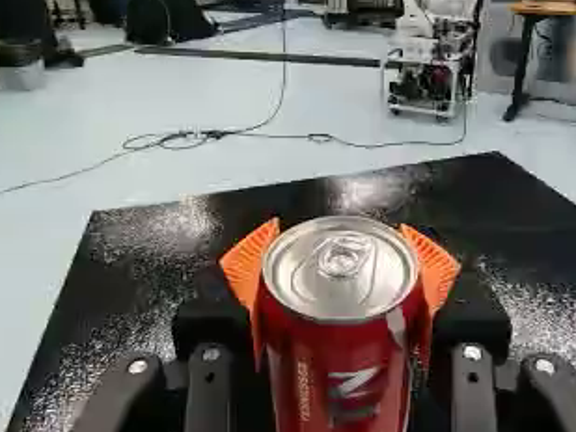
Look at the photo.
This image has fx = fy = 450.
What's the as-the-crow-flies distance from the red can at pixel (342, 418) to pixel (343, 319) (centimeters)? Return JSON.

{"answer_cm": 4.5}

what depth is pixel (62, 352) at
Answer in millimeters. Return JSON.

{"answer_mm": 343}

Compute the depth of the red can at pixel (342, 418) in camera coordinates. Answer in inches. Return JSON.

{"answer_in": 6.4}

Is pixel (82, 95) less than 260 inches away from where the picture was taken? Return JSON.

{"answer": true}

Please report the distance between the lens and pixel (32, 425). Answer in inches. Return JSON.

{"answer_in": 11.6}

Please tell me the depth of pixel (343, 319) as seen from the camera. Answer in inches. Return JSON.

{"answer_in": 5.5}

